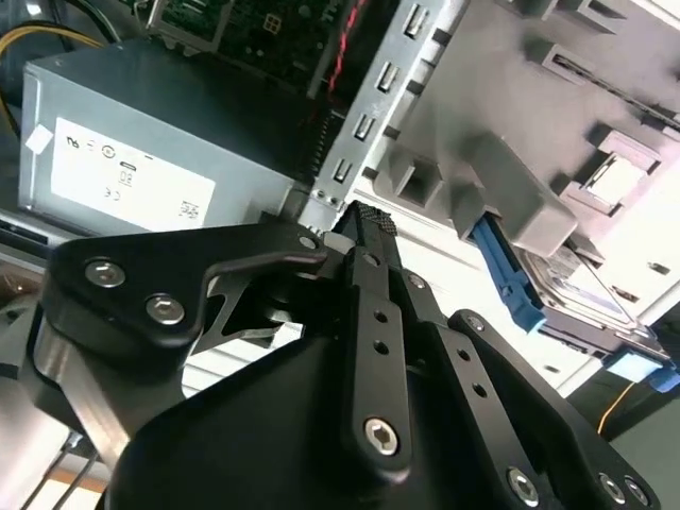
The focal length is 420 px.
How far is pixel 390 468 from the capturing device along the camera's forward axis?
5.9 cm

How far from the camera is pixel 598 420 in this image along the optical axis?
1789mm

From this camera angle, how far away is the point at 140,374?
0.229ft

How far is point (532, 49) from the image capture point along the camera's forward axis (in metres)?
0.308

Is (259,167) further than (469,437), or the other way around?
(259,167)

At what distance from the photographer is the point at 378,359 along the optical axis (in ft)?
0.262

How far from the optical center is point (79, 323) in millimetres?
68

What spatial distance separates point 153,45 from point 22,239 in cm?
14.9

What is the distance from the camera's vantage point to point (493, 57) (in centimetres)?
31.3

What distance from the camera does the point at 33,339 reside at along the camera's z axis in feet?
0.261

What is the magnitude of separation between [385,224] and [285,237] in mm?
56

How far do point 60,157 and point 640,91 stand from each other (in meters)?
0.393

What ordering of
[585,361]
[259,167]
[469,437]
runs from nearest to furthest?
[469,437] < [259,167] < [585,361]

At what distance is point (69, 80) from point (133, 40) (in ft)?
0.322

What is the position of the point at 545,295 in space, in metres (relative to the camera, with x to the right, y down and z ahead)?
(0.128, 0.026, 0.258)

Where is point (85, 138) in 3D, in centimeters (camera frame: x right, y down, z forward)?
(-12.2, -5.5, 20.1)

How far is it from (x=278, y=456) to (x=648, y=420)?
2.203m

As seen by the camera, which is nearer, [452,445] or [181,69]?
[452,445]

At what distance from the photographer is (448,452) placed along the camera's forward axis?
0.244ft

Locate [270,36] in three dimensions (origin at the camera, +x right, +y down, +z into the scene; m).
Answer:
(-0.048, -0.153, 0.296)

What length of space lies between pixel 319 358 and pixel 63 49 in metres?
0.359

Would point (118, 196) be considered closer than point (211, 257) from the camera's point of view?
No

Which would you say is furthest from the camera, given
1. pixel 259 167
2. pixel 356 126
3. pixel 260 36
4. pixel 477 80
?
pixel 477 80
